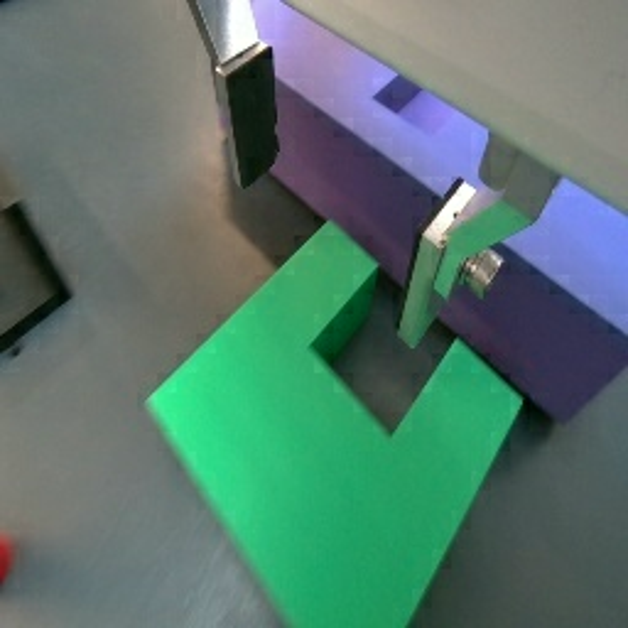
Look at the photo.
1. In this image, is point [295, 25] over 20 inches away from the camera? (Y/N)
N
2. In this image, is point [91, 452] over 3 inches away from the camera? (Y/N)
Y
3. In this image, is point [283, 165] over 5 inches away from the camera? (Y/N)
Y
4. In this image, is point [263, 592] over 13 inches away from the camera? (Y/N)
N
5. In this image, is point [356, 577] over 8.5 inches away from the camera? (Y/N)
N
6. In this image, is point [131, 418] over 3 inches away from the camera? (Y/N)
Y
